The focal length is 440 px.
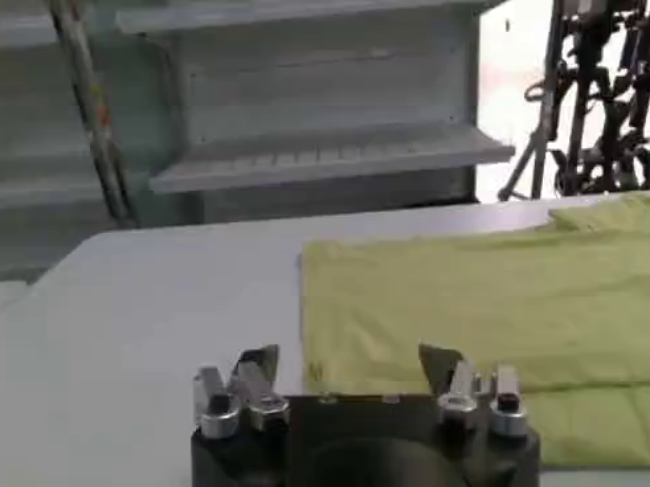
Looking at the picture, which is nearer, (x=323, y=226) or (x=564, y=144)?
(x=323, y=226)

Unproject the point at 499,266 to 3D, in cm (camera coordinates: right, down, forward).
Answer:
(16.7, 2.2, 41.8)

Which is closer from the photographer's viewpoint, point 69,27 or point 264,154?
point 69,27

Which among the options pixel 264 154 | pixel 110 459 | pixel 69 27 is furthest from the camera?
pixel 264 154

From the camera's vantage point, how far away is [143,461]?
248 mm

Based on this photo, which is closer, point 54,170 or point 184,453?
point 184,453

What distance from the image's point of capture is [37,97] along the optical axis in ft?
4.323

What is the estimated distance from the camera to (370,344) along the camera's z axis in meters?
0.327

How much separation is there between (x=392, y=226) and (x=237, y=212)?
3.231 ft

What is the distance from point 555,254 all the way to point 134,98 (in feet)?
3.972

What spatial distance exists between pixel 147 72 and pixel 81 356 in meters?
1.112

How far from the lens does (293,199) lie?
1.422 metres

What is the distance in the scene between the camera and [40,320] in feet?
1.301

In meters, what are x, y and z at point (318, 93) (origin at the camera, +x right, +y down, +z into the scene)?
(-0.020, -0.458, 1.338)

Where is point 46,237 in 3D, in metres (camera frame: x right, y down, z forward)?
(-0.931, -0.020, 1.454)

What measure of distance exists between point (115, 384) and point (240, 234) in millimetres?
264

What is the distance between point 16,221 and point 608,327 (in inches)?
65.22

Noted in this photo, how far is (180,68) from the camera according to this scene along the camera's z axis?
1.300 metres

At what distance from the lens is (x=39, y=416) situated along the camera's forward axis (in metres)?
0.287

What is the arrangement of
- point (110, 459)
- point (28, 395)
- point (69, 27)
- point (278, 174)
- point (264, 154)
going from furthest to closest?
point (264, 154) > point (278, 174) > point (69, 27) > point (28, 395) > point (110, 459)

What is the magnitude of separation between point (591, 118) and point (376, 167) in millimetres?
705

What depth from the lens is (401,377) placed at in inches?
11.49

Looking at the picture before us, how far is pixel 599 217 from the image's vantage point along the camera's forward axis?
19.58 inches
